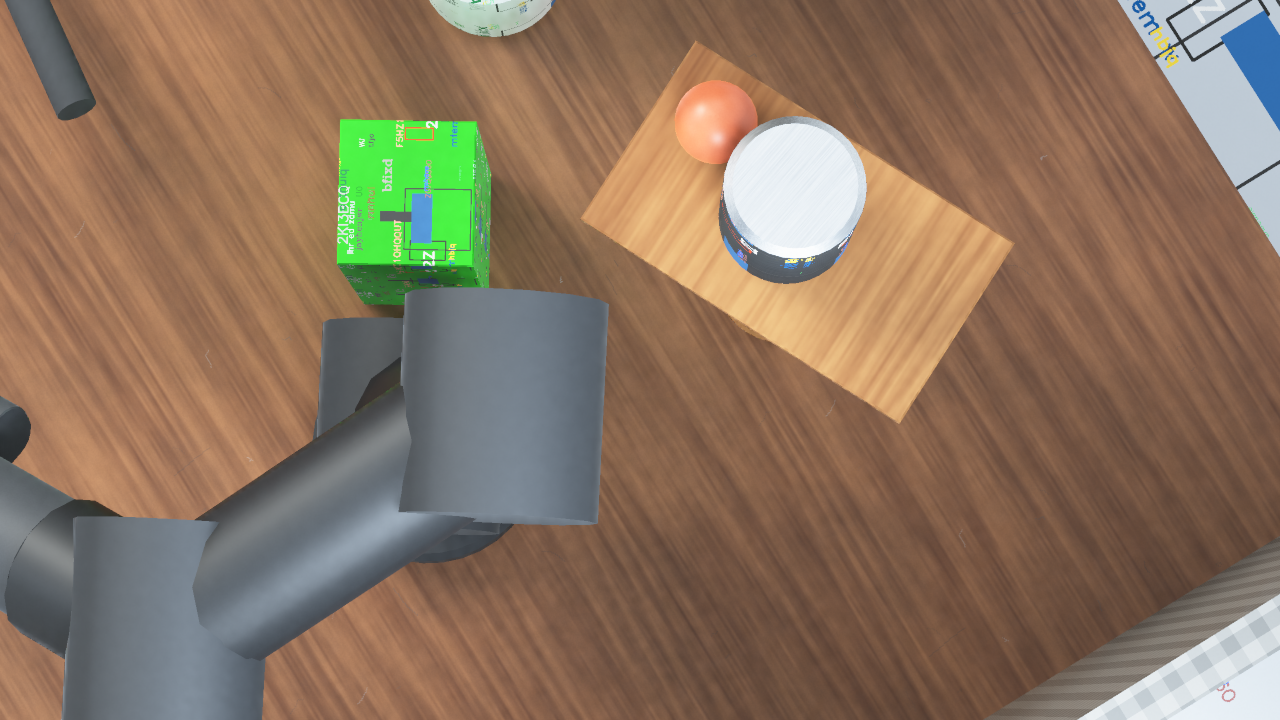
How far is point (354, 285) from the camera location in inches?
82.34

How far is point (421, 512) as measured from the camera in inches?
71.36

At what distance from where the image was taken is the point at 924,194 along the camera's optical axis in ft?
6.513

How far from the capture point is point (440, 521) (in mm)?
1830

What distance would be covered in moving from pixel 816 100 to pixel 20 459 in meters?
0.472

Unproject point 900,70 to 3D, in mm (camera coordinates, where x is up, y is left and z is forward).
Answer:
(157, -142, 2201)

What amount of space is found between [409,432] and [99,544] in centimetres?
15.6

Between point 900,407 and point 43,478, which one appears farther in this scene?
point 43,478

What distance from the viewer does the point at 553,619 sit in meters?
2.175

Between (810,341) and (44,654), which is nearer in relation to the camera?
(810,341)

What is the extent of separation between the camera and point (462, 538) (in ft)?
7.034

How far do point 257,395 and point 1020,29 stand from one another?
0.459 meters

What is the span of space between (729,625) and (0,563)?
44.9 cm

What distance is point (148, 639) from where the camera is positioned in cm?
183.7

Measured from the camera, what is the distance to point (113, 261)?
7.191 ft

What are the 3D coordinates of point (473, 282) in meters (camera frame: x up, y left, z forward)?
(0.040, 0.085, 2.066)
